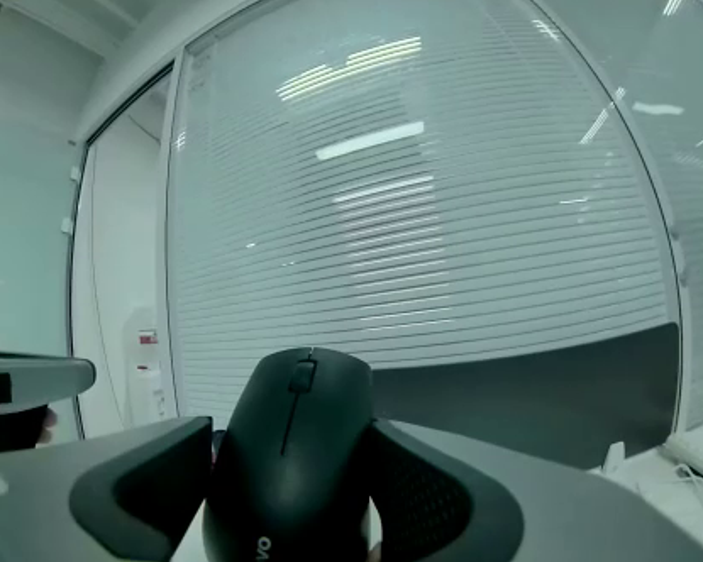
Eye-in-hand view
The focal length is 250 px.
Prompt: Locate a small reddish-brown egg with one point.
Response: No small reddish-brown egg visible

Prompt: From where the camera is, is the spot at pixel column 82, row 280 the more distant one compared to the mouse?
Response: Yes

